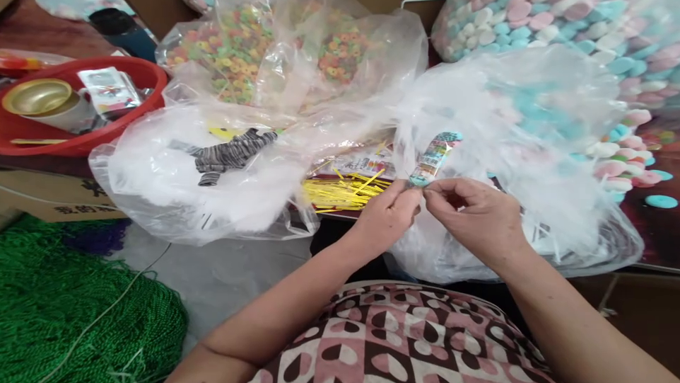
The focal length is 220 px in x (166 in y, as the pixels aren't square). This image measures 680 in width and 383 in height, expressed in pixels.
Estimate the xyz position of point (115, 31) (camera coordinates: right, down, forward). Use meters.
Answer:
(-0.444, -0.418, 0.409)

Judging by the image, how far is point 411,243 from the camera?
0.963 feet

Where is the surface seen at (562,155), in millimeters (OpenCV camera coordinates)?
(274, -60, 269)

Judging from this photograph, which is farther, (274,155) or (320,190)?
(320,190)

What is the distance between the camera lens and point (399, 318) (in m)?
0.25

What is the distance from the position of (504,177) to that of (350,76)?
37.6cm

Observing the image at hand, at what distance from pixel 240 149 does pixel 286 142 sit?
0.07 meters

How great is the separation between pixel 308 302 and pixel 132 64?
0.60 m

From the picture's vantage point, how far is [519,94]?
0.25 meters

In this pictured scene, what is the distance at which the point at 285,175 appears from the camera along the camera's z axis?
299 mm

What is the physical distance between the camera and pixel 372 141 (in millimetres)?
402

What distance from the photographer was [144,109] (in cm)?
32.6

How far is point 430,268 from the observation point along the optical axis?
297mm

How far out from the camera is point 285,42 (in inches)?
14.70

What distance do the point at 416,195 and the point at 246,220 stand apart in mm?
223

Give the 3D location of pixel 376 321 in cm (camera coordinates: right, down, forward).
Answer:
(3.9, 18.3, 24.8)

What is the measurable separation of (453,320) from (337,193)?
0.24 metres

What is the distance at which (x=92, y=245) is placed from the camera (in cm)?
98.1

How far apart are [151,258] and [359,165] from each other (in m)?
1.12
